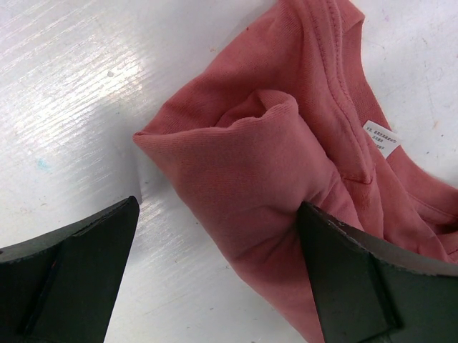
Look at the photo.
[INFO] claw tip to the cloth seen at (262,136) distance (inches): 2.0
